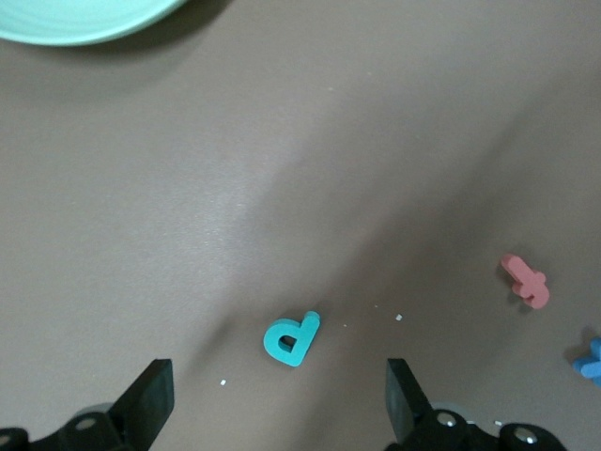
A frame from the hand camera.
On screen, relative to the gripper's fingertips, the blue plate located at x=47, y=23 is higher.
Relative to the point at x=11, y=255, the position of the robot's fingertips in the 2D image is lower.
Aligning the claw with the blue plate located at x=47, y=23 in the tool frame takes 4.8 inches to the left and 6.5 inches up.
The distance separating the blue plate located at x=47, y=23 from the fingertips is 8.2 inches.
